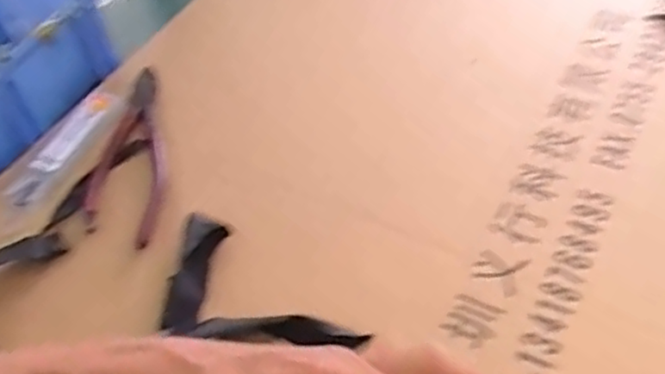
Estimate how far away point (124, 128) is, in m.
0.461
